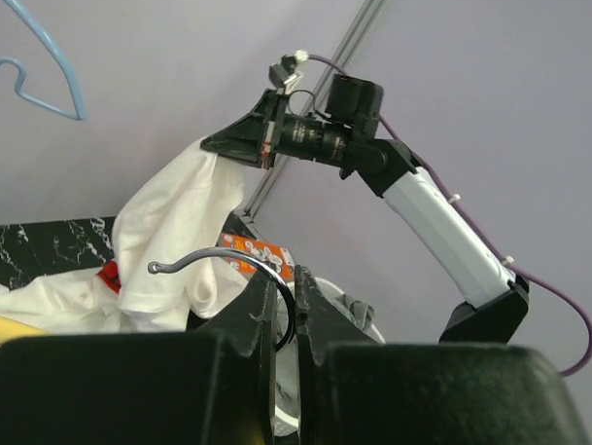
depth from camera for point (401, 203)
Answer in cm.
approx. 47.4 cm
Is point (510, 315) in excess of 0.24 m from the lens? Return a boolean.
true
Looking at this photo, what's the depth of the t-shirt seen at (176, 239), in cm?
approx. 52.0 cm
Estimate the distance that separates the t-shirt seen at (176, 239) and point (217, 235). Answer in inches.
approx. 3.2 in
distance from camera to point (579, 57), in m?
approx. 0.657 m
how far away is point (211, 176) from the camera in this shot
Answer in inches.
approx. 20.6 in
